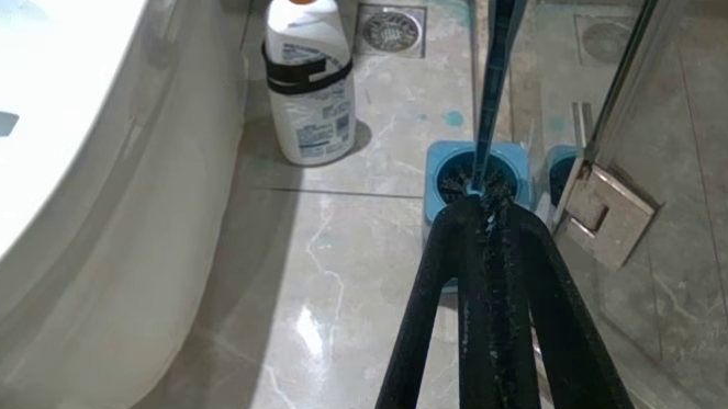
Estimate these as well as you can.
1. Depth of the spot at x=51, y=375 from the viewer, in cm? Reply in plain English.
Along the camera's viewing axis, the spot at x=51, y=375 is 56.8 cm out.
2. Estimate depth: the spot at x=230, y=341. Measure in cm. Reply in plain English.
The camera is separated from the spot at x=230, y=341 by 75.4 cm.
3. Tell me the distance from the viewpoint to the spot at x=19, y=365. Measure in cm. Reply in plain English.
Relative to the camera, the spot at x=19, y=365 sits at a depth of 48.1 cm.
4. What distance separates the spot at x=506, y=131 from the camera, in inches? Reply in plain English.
Relative to the camera, the spot at x=506, y=131 sits at a depth of 31.6 in.
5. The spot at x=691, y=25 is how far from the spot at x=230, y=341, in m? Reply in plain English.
The estimated distance from the spot at x=691, y=25 to the spot at x=230, y=341 is 0.554 m.
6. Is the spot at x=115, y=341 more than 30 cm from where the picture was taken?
Yes.
